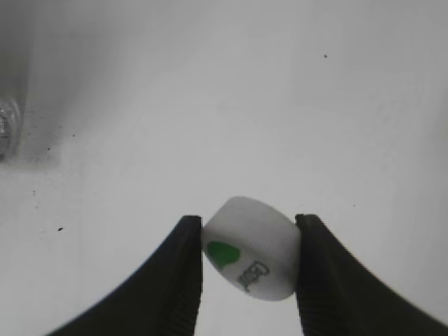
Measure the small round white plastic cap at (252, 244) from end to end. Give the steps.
Physical span ≈ 3.0 cm
Opposite edges: (216, 213), (296, 282)
Span in pixels = √((296 − 216)² + (282 − 213)²) = 106 px
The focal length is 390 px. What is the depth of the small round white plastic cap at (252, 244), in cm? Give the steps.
Distance from the camera = focal length × physical span ÷ span in pixels = 390 × 3.0 ÷ 106 = 11.0 cm
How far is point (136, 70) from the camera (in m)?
0.237
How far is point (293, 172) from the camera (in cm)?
22.7
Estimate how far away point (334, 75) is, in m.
0.212
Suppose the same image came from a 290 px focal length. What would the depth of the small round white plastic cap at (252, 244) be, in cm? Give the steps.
Distance from the camera = focal length × physical span ÷ span in pixels = 290 × 3.0 ÷ 106 = 8.2 cm
